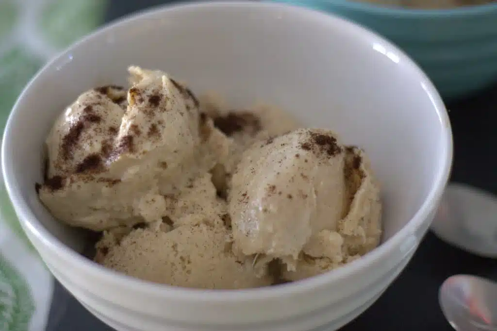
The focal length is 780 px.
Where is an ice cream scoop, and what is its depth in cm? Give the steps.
Pixel: (126, 153)
Opposite edges: (44, 204), (198, 108)
Span in the image = √((198 - 44)² + (204 - 108)²) = 181 px
Actual span ≈ 5.0 cm
Depth = focal length · actual span / span in the image = 780 · 5.0 / 181 = 21.5 cm
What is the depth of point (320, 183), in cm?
21.2
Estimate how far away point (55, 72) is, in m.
0.238
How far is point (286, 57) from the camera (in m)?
0.269
